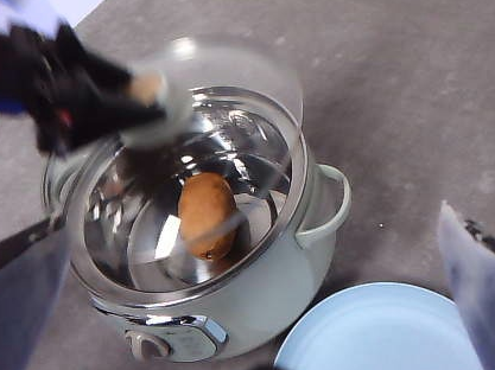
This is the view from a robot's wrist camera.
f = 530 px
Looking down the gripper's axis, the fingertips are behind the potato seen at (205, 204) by 0.322 m.
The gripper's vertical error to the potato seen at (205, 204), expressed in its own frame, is 0.177 m down.
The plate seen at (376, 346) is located 0.075 m from the end effector's fingertips.
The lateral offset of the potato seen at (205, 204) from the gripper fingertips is 0.048 m to the left.
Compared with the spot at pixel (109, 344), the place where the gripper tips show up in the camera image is higher.
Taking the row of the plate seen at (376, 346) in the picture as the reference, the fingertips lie above it.
